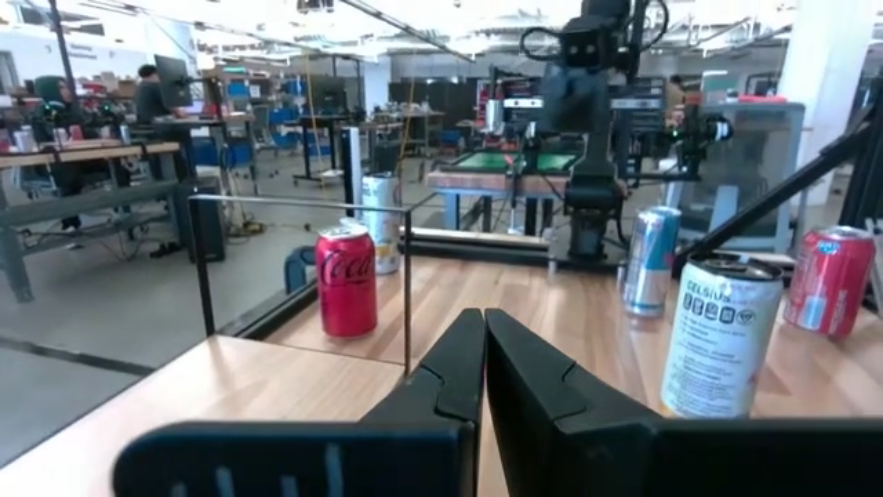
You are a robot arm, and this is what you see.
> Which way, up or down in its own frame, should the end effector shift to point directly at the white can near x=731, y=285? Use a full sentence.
In the end effector's frame, pointing straight at the white can near x=731, y=285 requires the gripper to move down.
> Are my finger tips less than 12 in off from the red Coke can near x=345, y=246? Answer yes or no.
No
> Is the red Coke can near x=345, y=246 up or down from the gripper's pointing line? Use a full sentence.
To aim directly at the red Coke can near x=345, y=246, the end effector must shift, in its own frame, down.
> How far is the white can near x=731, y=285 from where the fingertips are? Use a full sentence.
The gap between the jaw tips and the white can near x=731, y=285 is about 0.232 m.
